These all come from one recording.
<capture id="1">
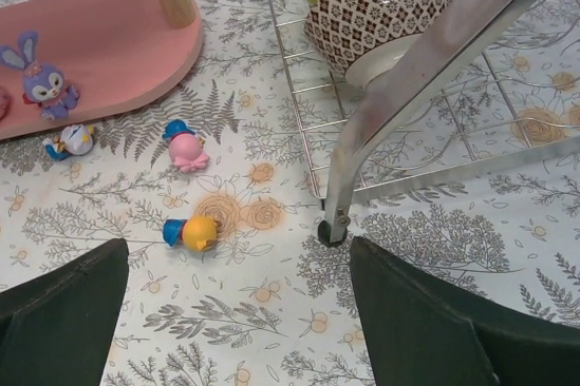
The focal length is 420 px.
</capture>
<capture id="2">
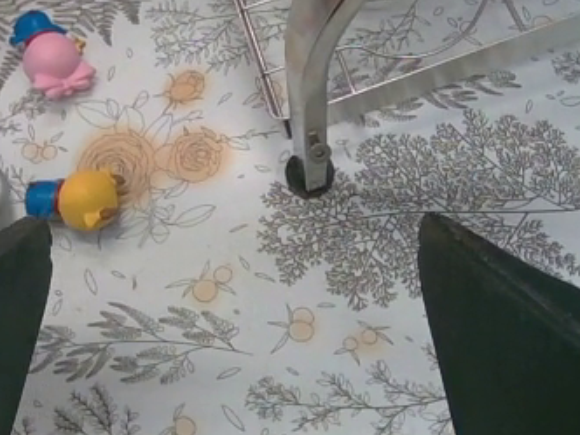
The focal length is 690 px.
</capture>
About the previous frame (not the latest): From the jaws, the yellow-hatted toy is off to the left as seen in the photo.
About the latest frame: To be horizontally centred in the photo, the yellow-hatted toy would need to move right.
